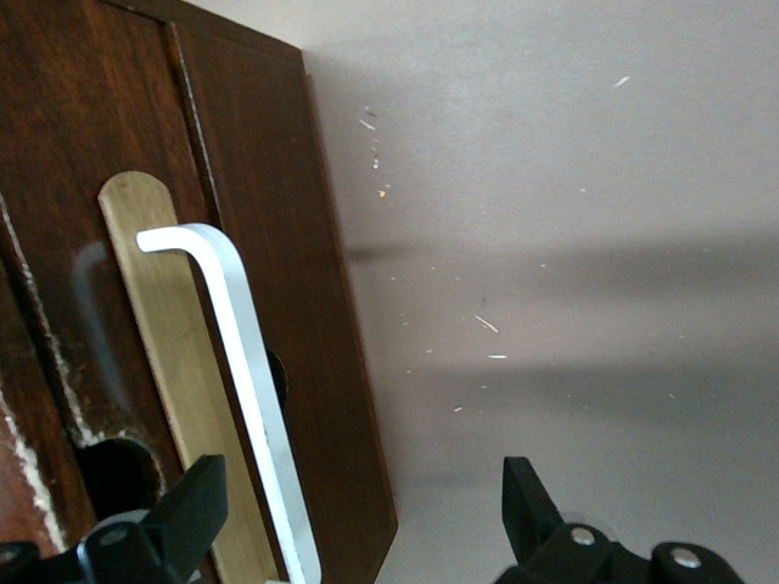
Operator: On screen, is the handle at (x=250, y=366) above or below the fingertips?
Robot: Above
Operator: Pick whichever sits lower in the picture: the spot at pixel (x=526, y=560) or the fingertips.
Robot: The spot at pixel (x=526, y=560)
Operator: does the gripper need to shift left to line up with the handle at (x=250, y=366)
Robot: Yes
